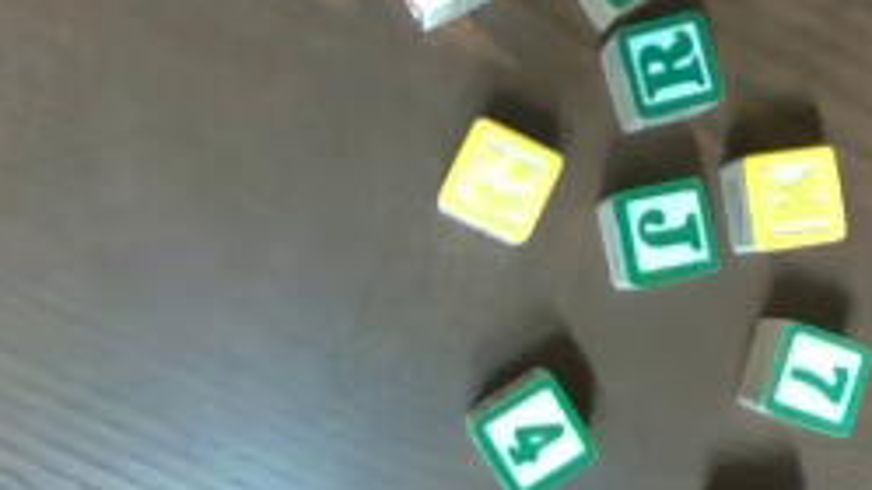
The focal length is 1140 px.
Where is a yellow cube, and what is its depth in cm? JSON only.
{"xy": [506, 169], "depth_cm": 35.1}
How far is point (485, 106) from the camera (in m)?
0.382
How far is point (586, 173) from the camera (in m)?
0.384
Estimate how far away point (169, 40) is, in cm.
37.2
